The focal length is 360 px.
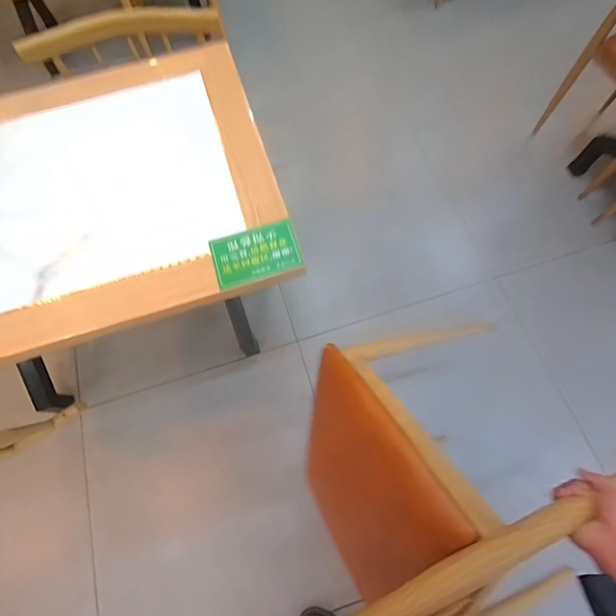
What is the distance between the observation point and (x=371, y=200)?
1.92 meters

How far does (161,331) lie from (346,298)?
3.921ft

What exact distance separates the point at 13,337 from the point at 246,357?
2.388 feet

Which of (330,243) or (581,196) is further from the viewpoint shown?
(330,243)

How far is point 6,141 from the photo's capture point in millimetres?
725

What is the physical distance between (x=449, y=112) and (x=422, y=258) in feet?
2.15

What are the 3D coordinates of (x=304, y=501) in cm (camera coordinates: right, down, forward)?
(-1.0, 62.3, 116.2)

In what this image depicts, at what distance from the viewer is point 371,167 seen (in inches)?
73.44

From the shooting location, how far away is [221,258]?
622 millimetres

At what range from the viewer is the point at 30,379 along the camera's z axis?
3.603ft

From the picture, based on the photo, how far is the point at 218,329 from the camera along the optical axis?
1236 millimetres

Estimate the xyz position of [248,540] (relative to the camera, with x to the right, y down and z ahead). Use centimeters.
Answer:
(-19.2, 75.0, 116.5)

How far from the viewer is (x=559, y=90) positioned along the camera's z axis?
1522mm

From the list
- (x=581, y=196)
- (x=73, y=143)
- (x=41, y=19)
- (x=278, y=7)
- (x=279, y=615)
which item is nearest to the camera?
(x=73, y=143)

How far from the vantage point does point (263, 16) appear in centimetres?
180.6

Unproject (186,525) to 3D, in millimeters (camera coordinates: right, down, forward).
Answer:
(-395, 709, 1175)

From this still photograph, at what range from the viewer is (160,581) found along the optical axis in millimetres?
1115

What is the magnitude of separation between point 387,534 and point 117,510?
3.043ft

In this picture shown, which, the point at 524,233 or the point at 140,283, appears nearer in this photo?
the point at 140,283

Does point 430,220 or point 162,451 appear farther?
point 430,220

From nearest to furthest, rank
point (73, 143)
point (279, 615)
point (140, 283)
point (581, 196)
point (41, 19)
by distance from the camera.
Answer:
point (140, 283)
point (73, 143)
point (279, 615)
point (581, 196)
point (41, 19)

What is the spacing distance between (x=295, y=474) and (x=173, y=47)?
128.7cm

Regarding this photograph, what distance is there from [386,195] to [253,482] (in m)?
1.46
